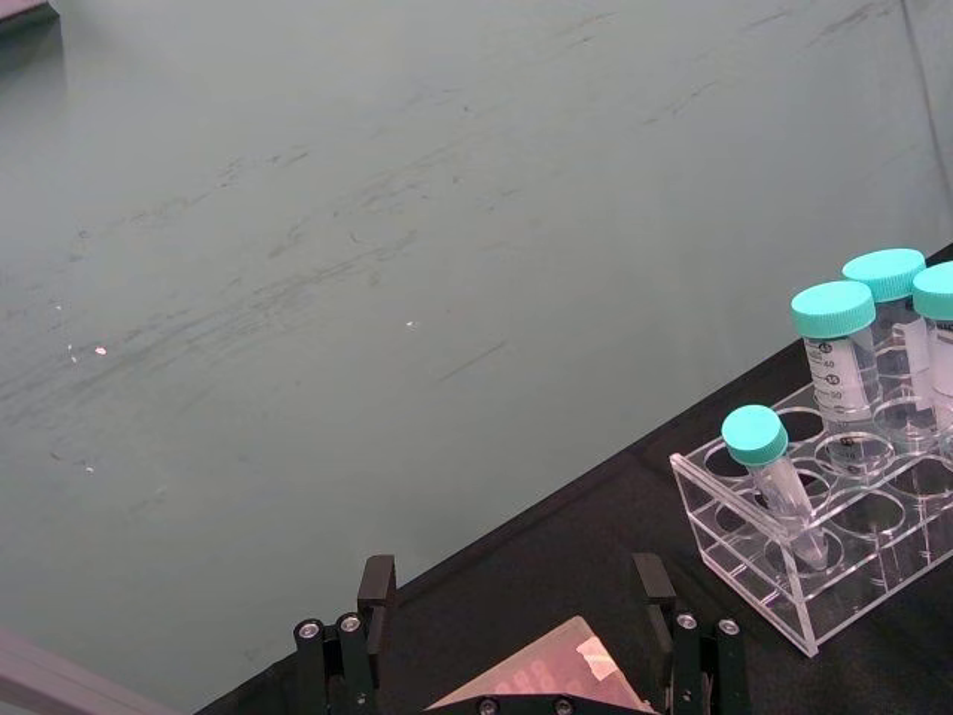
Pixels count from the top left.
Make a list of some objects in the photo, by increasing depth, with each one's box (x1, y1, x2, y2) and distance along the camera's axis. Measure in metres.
centrifuge tube with teal cap: [791, 280, 893, 477]; 0.270 m
centrifuge tube with teal cap: [843, 249, 935, 454]; 0.304 m
centrifuge tube with teal cap: [722, 405, 828, 571]; 0.312 m

